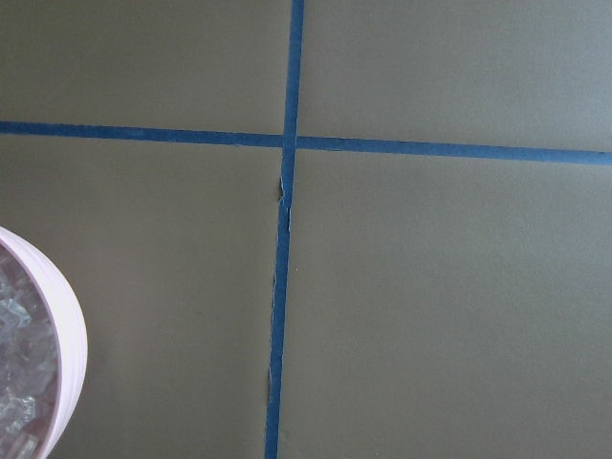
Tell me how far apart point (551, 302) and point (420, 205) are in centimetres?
12.8

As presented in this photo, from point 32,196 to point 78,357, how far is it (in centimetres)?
14.5

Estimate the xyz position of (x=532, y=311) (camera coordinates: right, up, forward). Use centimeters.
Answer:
(17.7, -6.5, 34.8)

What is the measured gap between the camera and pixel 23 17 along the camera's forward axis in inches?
14.01

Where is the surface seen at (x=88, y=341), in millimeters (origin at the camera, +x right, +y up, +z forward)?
(-172, -89, 347)

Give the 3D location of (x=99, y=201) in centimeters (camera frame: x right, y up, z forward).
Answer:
(-16.4, 2.1, 35.1)

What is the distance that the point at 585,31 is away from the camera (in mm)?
354

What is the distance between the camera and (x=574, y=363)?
0.346 m

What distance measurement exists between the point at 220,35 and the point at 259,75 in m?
0.045

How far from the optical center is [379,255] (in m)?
0.349

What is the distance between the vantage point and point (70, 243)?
350mm

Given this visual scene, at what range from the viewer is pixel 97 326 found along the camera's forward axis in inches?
13.69

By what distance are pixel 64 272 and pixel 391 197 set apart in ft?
0.870

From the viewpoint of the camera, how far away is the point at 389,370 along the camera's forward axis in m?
0.347

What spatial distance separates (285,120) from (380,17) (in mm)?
112

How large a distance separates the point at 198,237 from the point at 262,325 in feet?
0.282

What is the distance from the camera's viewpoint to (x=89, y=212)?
0.351m

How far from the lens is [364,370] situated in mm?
347
